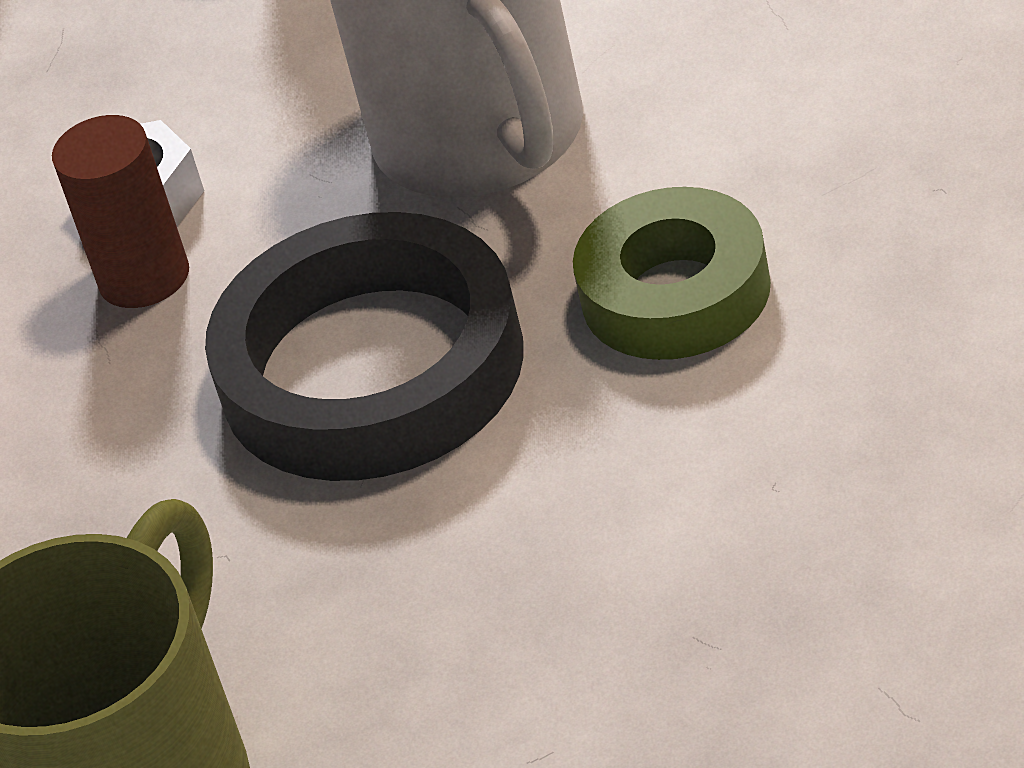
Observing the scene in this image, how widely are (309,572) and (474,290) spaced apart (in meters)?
0.113

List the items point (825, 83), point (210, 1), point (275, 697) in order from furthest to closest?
point (210, 1) > point (825, 83) > point (275, 697)

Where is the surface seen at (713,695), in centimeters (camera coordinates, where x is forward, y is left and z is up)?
(101.7, -6.0, -9.3)

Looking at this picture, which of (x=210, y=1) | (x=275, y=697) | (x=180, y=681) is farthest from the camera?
(x=210, y=1)

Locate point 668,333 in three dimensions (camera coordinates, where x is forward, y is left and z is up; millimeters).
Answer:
(1114, -51, 16)

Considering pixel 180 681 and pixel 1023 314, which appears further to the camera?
pixel 1023 314

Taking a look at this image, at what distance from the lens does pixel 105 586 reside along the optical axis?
1017 millimetres

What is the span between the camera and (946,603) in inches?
40.40

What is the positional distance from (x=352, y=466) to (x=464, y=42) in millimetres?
154

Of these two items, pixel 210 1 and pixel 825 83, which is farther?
pixel 210 1

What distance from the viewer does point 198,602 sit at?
3.437 ft

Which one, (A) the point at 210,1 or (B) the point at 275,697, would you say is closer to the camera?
(B) the point at 275,697

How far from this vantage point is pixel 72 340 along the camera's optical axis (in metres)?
1.183

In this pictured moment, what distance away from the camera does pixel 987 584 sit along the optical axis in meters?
1.029

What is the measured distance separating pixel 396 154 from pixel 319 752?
10.07 inches

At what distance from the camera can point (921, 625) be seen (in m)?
1.022

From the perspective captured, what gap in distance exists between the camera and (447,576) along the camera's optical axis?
1071 millimetres

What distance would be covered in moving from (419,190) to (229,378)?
0.124 m

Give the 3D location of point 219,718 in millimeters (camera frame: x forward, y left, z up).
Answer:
(998, 85, -98)

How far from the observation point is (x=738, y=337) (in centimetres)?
112.4

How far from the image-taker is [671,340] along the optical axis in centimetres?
111.6

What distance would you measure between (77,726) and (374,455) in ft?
0.599

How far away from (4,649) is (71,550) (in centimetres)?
3.9
